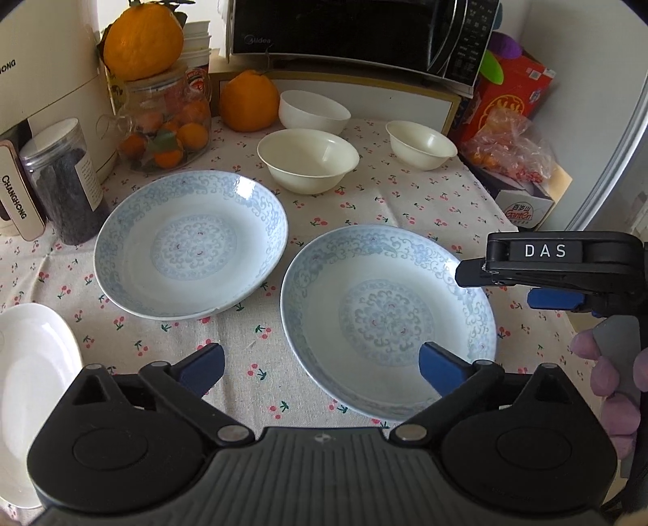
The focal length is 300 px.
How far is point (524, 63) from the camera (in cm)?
46.4
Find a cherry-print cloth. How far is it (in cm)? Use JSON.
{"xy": [264, 388], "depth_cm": 19.8}
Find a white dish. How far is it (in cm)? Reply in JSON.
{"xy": [307, 161], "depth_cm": 36.9}
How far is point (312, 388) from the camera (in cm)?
20.3
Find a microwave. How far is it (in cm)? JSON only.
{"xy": [435, 39], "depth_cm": 37.8}
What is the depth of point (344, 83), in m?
0.47
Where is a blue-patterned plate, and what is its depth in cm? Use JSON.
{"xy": [194, 242], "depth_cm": 26.3}
